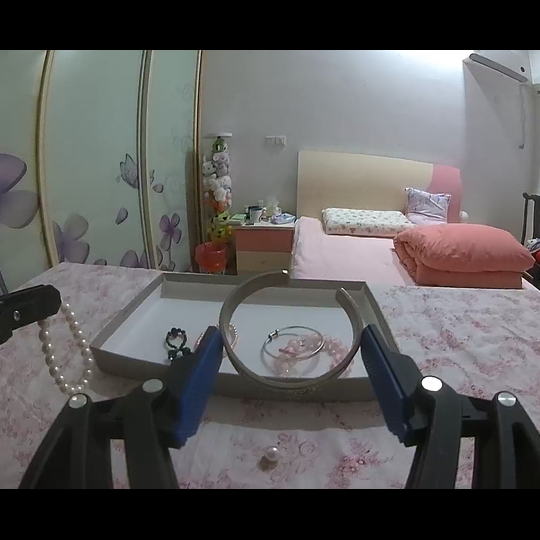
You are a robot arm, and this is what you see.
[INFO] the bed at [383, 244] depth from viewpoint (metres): 1.65
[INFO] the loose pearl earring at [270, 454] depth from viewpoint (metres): 0.17
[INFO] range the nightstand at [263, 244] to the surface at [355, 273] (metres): 0.97
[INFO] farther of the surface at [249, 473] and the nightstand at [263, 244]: nightstand at [263, 244]
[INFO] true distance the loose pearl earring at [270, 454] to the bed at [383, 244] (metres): 1.67
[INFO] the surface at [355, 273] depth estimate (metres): 1.28
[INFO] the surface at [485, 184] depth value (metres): 1.96
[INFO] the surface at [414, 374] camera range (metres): 0.08
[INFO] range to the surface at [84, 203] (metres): 1.04
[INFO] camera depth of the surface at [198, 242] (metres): 2.44
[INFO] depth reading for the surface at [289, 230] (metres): 2.02
